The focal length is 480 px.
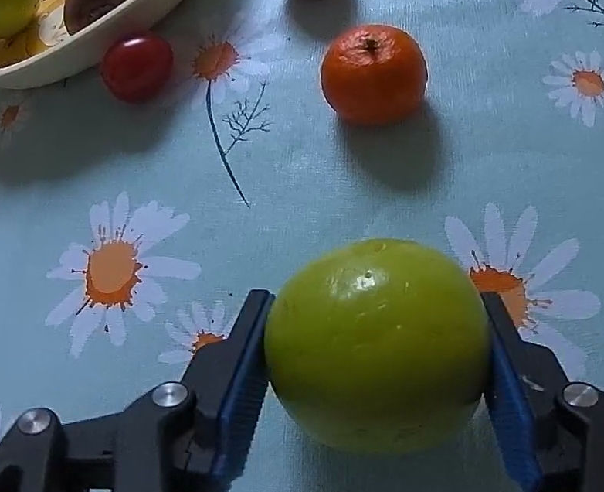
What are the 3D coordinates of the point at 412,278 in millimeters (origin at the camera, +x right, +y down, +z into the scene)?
(22, 7, 95)

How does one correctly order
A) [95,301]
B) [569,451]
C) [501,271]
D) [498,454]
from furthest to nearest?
[95,301] > [501,271] > [498,454] > [569,451]

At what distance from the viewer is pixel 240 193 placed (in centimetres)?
17.0

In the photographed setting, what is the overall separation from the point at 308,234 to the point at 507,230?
0.066 m

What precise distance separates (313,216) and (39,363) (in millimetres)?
122

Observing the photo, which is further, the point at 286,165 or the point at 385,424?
the point at 286,165

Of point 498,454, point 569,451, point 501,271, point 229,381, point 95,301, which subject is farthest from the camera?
point 95,301

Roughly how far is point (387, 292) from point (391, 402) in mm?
22

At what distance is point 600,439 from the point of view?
2.38 inches

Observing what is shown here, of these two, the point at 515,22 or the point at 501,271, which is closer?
the point at 501,271

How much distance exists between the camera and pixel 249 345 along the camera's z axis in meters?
0.098

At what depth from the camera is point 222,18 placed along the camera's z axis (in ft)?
0.694

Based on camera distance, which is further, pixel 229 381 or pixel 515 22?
pixel 515 22

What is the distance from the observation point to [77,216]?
0.603 ft

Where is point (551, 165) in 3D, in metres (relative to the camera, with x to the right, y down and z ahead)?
(0.087, -0.026, 0.147)

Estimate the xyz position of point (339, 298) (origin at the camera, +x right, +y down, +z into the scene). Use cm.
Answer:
(0.7, 1.0, 9.5)

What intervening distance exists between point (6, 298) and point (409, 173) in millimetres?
174

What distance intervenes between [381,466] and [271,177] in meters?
0.104

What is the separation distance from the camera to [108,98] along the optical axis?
0.207 metres

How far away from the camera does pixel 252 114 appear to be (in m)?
0.183

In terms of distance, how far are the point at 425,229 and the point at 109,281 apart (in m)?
0.116

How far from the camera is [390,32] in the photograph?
5.90 inches

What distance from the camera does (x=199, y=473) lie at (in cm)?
6.9
